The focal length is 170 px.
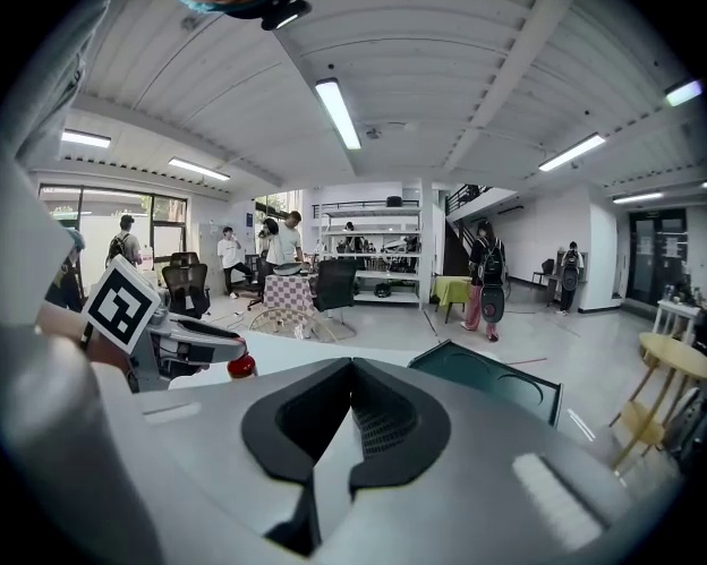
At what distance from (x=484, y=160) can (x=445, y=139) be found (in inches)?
43.54

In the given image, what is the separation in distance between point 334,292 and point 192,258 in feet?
6.465

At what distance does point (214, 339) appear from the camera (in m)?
0.176

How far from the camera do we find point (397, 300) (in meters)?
3.358

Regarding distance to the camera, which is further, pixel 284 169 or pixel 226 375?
pixel 284 169

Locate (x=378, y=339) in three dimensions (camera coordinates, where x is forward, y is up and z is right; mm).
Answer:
(2156, -730, 327)

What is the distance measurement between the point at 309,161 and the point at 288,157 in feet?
1.490

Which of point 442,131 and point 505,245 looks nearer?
point 442,131

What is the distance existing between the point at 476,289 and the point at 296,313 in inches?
96.20

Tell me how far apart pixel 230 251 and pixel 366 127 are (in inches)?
161.85

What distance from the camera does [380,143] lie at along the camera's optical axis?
8.197 feet

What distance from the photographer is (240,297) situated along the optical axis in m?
3.925

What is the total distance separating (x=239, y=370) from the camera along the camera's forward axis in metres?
0.203

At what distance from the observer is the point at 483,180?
3065 mm

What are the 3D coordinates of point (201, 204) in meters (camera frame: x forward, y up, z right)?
(3.652, 2.188, -4.306)

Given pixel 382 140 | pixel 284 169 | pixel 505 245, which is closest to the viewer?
pixel 382 140

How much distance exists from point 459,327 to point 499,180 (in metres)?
3.631

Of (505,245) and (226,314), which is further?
(505,245)

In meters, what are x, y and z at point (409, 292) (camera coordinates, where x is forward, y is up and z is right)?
(3.810, -0.233, 1.270)

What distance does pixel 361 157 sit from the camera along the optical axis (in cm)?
303.5

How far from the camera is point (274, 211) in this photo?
18.050ft

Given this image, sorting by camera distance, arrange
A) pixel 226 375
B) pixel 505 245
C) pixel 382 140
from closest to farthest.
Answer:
pixel 226 375
pixel 382 140
pixel 505 245

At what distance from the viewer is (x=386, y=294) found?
3499mm
